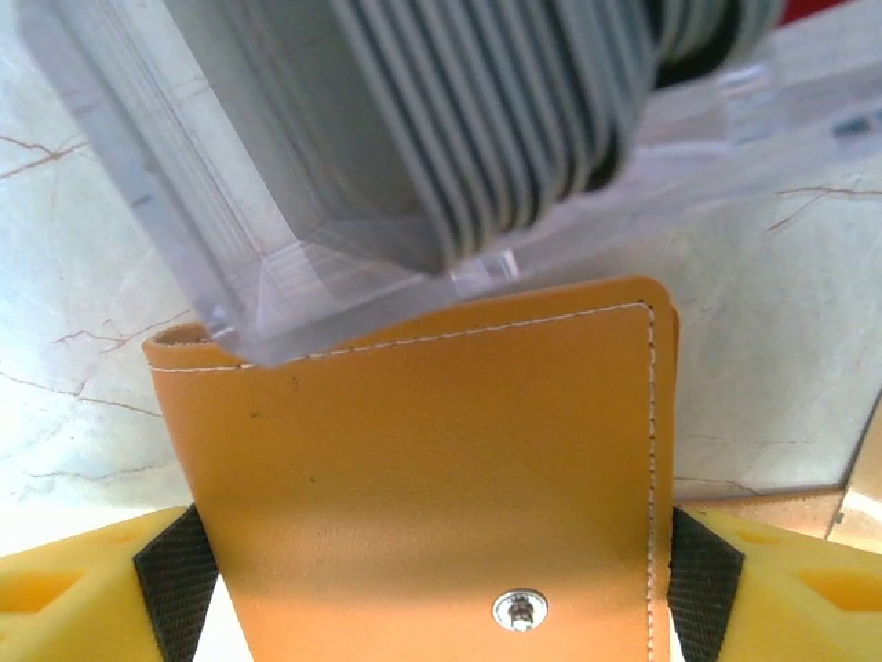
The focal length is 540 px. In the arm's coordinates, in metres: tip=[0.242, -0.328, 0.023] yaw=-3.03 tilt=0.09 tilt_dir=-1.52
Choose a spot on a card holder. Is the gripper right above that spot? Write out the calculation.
Card holder: at (412, 455)
Spot straight below the gripper: (437, 537)
Offset right in the image ≈ -0.004 m
Offset up in the image ≈ 0.023 m
Image right, in the arm's axes = (cos(yaw), sin(yaw)) = (cos(-3.03), sin(-3.03)) = (-0.994, -0.111)
Image up, in the arm's axes = (-sin(yaw), cos(yaw)) = (0.111, -0.994)
Move = offset right × image right + offset up × image up = -0.004 × (-0.994, -0.111) + 0.023 × (0.111, -0.994) = (0.007, -0.022) m
New position = tip + move = (0.242, -0.328) + (0.007, -0.022) = (0.249, -0.350) m
Length of the move = √(0.007² + (-0.022)²) = 0.023 m
Lined up (within 0.02 m)? 0.023 ≥ 0.02, so no
